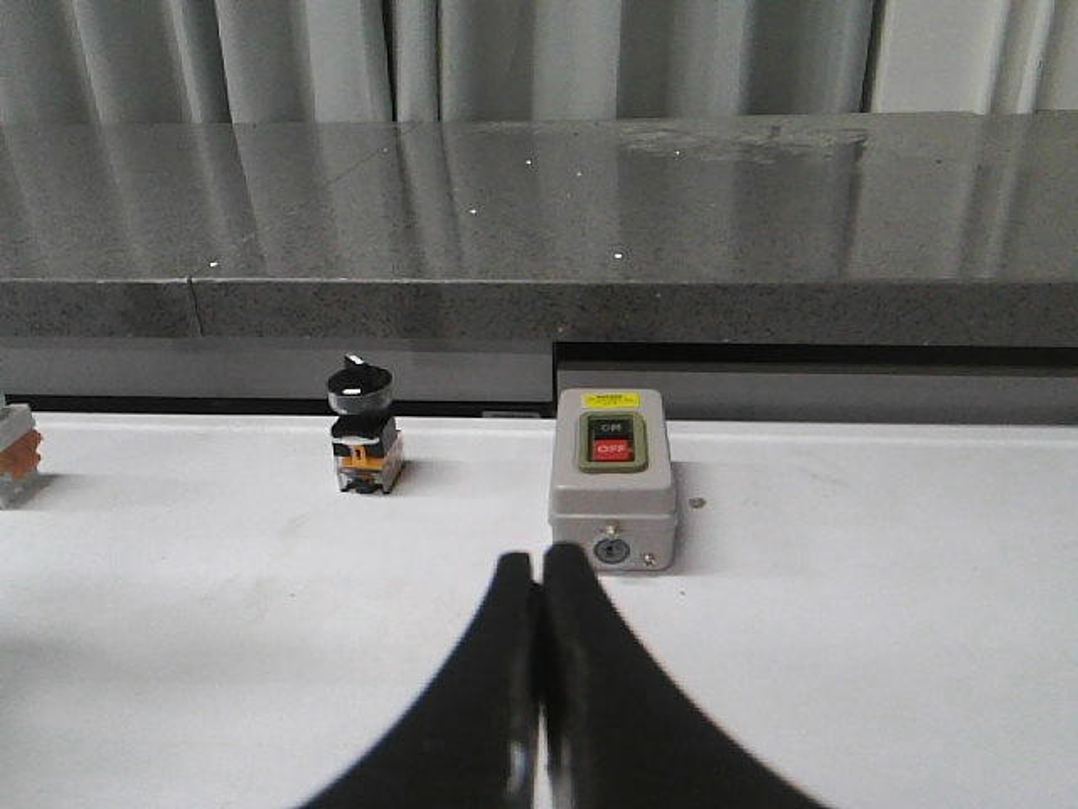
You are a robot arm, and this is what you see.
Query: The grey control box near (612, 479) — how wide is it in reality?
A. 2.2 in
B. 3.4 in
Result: A. 2.2 in
